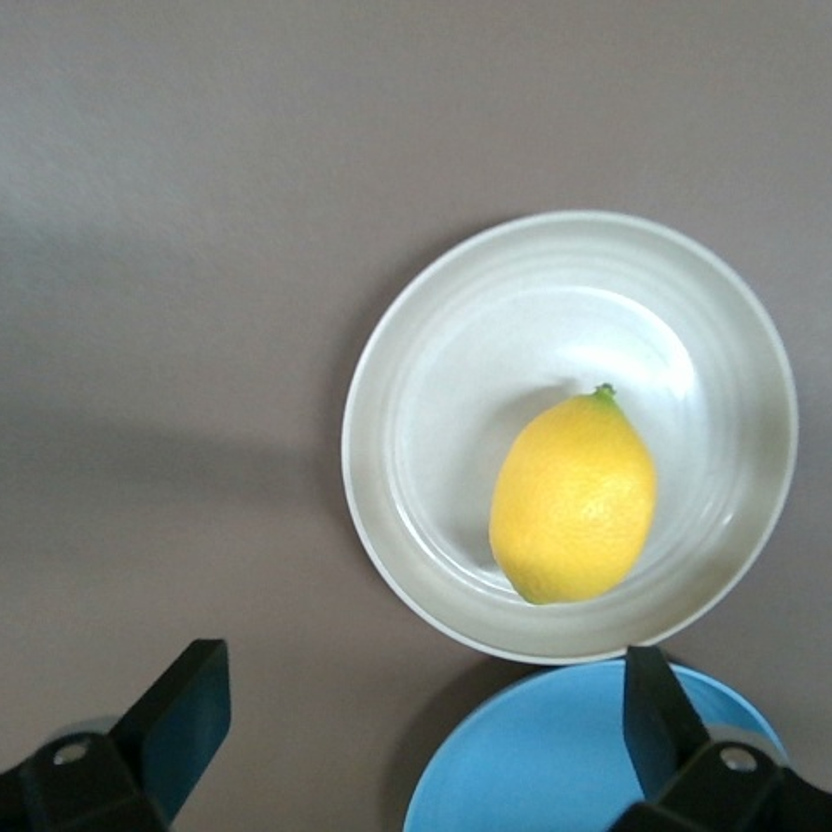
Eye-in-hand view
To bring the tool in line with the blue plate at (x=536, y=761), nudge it right.
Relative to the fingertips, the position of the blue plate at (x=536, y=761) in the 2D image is lower.
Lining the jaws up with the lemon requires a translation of 49 millimeters to the right and 27 millimeters up.
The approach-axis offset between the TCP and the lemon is 88 millimeters.
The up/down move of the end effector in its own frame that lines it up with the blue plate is 120 millimeters down.
